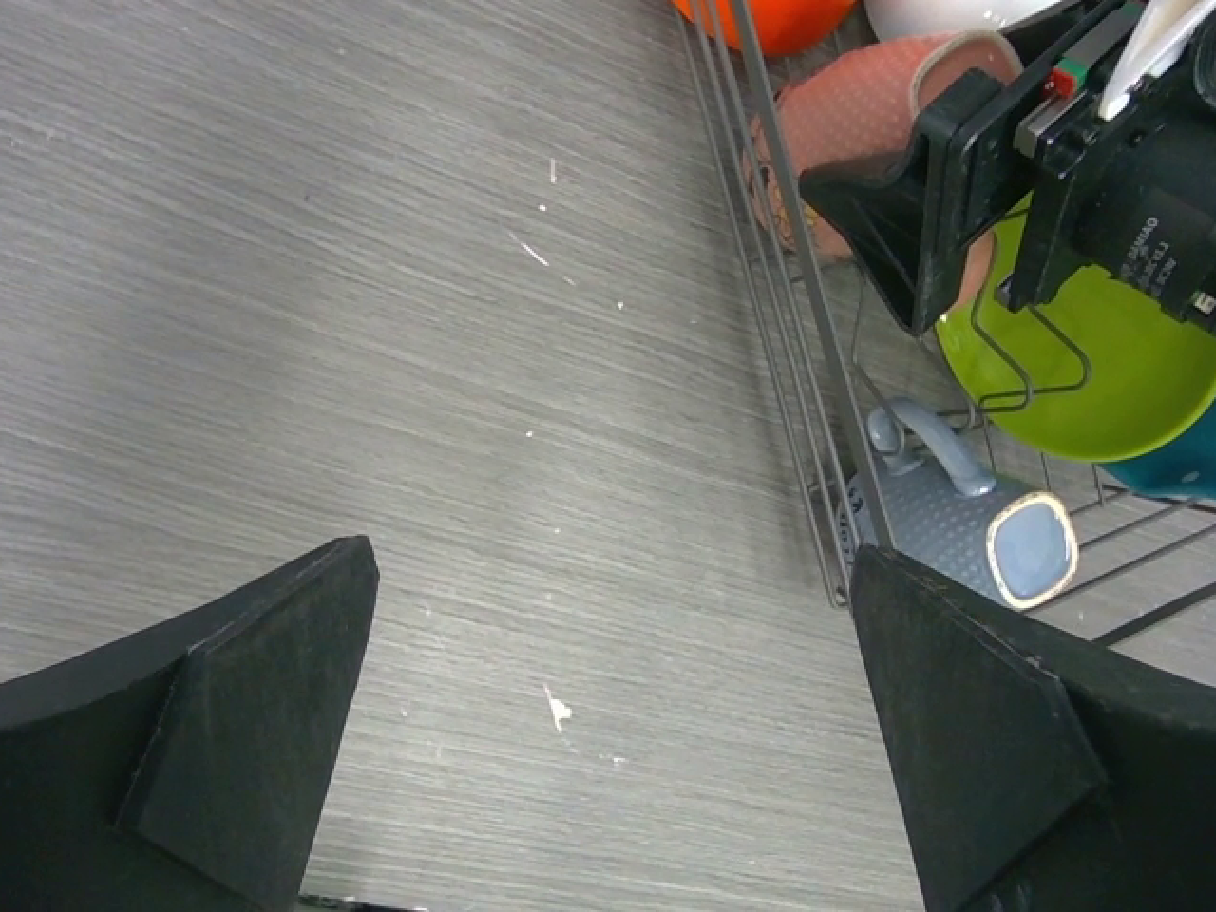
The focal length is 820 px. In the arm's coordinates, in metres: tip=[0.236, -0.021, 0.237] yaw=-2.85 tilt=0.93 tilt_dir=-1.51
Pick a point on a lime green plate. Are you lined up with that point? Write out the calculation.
Lime green plate: at (1159, 365)
Where the gripper would land if lowered straight down: (467, 513)
Gap right in the image ~ 0.266 m
Gap up in the image ~ 0.061 m
Image right, in the arm's axes = (cos(yaw), sin(yaw)) = (cos(-2.85), sin(-2.85)) = (-0.958, -0.287)
Image up, in the arm's axes = (-sin(yaw), cos(yaw)) = (0.287, -0.958)
Move = gap right * image right + gap up * image up = 0.266 * (-0.958, -0.287) + 0.061 * (0.287, -0.958) = (-0.237, -0.135) m
Target = tip + move = (0.236, -0.021) + (-0.237, -0.135) = (-0.001, -0.156) m
Distance to move = sqrt((-0.237)**2 + (-0.135)**2) = 0.273 m
Lined up (within 0.02 m)? 0.273 >= 0.02, so no
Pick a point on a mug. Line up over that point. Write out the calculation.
Mug: at (985, 527)
Where the gripper would land if lowered straight down: (467, 513)
Gap right in the image ~ 0.182 m
Gap up in the image ~ -0.003 m
Image right, in the arm's axes = (cos(yaw), sin(yaw)) = (cos(-2.85), sin(-2.85)) = (-0.958, -0.287)
Image up, in the arm's axes = (-sin(yaw), cos(yaw)) = (0.287, -0.958)
Move = gap right * image right + gap up * image up = 0.182 * (-0.958, -0.287) + (-0.003) * (0.287, -0.958) = (-0.175, -0.049) m
Target = tip + move = (0.236, -0.021) + (-0.175, -0.049) = (0.061, -0.070) m
Distance to move = sqrt((-0.175)**2 + (-0.049)**2) = 0.182 m
Lined up to begin with (within 0.02 m)? 0.182 >= 0.02, so no
